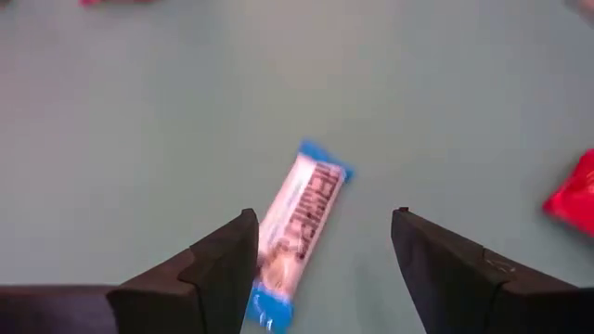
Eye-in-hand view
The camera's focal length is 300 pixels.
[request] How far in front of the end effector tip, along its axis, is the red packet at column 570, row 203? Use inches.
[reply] Around 1.4 in forward.
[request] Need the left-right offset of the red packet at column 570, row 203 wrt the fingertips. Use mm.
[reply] Roughly 123 mm right for the red packet at column 570, row 203.
